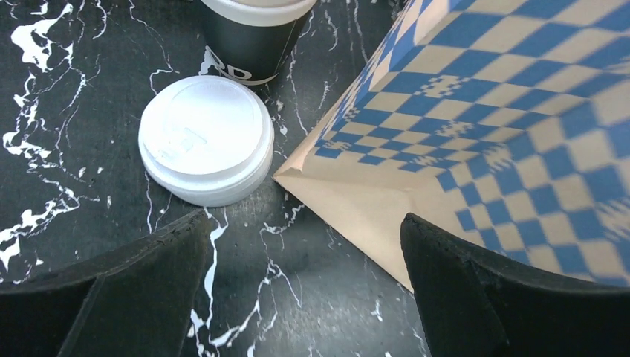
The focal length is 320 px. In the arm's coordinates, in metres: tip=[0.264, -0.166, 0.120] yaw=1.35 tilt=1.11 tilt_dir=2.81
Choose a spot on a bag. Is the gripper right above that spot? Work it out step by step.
Bag: at (471, 137)
Where the gripper would land: (275, 232)
Error right in the image: about 0.092 m
Error up in the image: about 0.047 m
Image right, in the arm's axes = (cos(yaw), sin(yaw)) = (cos(1.35), sin(1.35)) = (0.219, 0.976)
Image up, in the arm's axes = (-sin(yaw), cos(yaw)) = (-0.976, 0.219)
Move = error right * image right + error up * image up = 0.092 * (0.219, 0.976) + 0.047 * (-0.976, 0.219) = (-0.026, 0.100) m
Target = tip + move = (0.264, -0.166) + (-0.026, 0.100) = (0.238, -0.066) m
Length of the move = sqrt((-0.026)^2 + 0.100^2) = 0.103 m
Lined up (within 0.02 m)? 0.103 >= 0.02, so no
